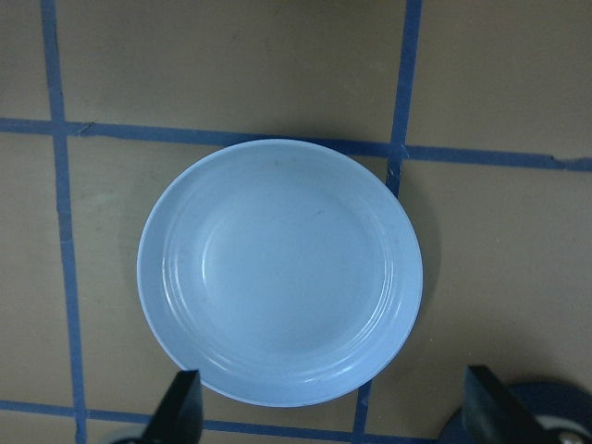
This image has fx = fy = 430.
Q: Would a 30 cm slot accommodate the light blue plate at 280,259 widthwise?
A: Yes.
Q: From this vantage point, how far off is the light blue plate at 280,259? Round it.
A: 0.32 m.
